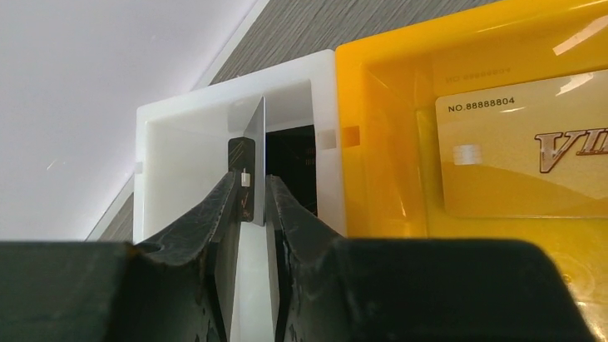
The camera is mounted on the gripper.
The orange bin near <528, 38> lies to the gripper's right.
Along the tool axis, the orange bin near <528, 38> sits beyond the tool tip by 0.4in.
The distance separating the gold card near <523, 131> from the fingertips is 4.4in.
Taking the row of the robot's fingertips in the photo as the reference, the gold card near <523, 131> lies above it.
